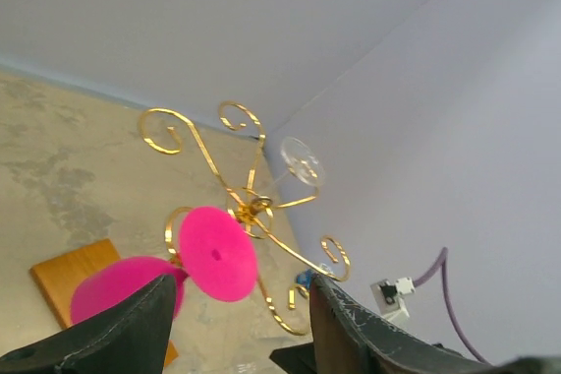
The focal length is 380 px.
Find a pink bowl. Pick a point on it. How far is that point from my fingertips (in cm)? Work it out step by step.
Where the fingertips would meet: at (242, 281), depth ≈ 14.8 cm
Pink bowl: at (217, 253), depth ≈ 28.4 cm
Forward = object depth - fingertip depth = 28.4 - 14.8 = 13.6 cm
Right of the fingertips ≈ -2.6 cm
Down from the fingertips ≈ 0.2 cm
Total distance = √(forward² + right² + down²) = √(13.6² + (-2.6)² + 0.2²) = 13.8 cm
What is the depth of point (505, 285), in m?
0.716
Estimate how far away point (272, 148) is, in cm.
111.0
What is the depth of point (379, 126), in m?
0.898
